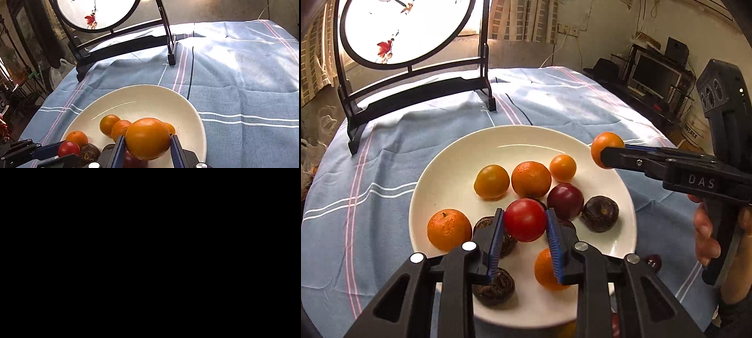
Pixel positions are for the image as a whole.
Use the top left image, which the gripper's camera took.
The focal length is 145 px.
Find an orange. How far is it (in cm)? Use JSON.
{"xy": [148, 139], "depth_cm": 10.8}
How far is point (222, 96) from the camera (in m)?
0.241
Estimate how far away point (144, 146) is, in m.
0.108
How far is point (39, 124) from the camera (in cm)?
36.6
